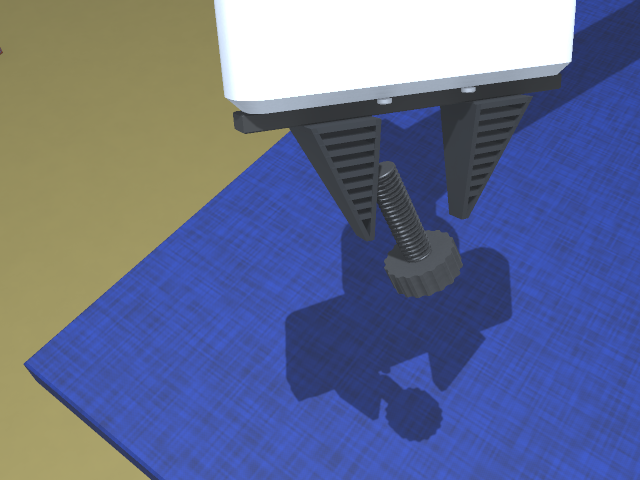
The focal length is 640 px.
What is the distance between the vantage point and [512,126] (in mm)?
236

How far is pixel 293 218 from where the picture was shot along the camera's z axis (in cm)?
50.2

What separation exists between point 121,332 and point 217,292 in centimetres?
7.1

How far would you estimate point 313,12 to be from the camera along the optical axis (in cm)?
18.7

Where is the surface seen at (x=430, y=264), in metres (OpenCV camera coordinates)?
(0.041, 0.009, 0.237)

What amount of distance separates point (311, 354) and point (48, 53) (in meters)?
1.927

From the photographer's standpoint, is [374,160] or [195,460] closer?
[374,160]

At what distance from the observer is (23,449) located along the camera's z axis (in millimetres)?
1214

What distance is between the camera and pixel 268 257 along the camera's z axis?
1.567 feet

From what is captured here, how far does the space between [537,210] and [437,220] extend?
0.081 metres

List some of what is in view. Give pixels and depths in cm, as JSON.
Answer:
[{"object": "bolt", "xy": [417, 251], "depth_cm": 24.1}]

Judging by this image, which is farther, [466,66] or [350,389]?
[350,389]

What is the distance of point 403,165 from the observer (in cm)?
53.8

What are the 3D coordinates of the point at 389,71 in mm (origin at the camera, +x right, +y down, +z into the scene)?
(22, -54, 204)

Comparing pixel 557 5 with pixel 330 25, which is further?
pixel 557 5

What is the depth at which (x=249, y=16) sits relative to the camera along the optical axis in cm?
18.1

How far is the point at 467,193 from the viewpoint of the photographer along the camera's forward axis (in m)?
0.241

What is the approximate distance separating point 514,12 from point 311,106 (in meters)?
0.080
